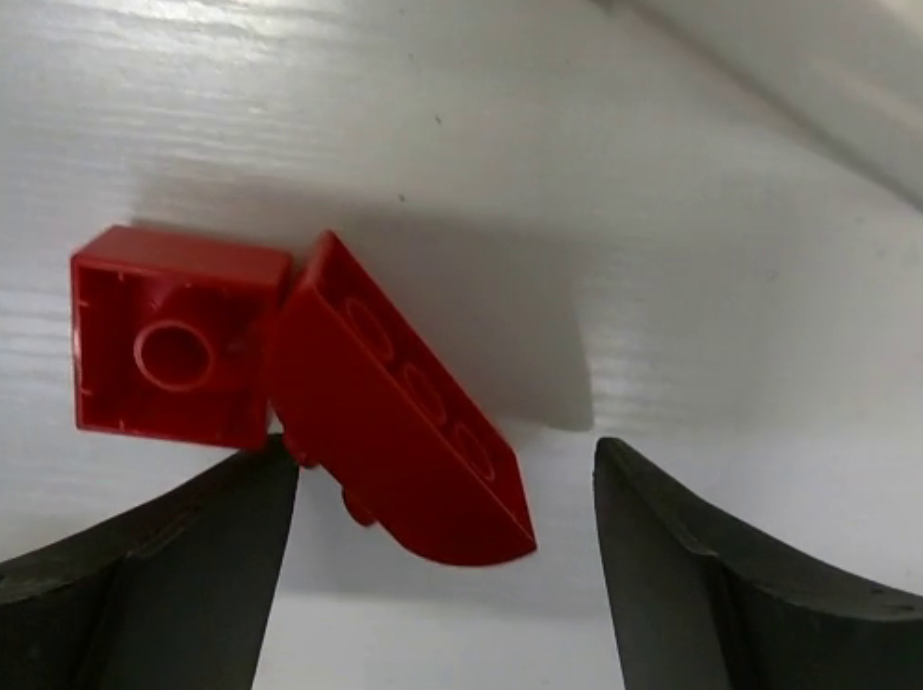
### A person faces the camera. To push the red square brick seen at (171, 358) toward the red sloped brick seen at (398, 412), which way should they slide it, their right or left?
Left.

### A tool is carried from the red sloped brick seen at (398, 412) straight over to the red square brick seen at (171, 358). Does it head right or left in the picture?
Left.

